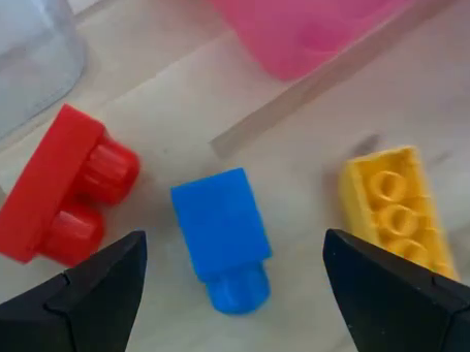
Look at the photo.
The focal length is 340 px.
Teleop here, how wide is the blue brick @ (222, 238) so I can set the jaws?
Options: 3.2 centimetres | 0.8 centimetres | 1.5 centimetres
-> 3.2 centimetres
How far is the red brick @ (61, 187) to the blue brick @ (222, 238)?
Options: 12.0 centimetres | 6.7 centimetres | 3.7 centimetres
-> 6.7 centimetres
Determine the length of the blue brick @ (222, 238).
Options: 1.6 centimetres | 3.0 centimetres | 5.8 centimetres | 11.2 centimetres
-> 5.8 centimetres
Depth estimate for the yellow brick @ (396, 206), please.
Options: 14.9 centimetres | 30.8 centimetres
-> 14.9 centimetres
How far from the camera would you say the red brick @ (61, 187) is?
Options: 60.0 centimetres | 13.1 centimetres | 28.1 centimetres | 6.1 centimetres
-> 13.1 centimetres
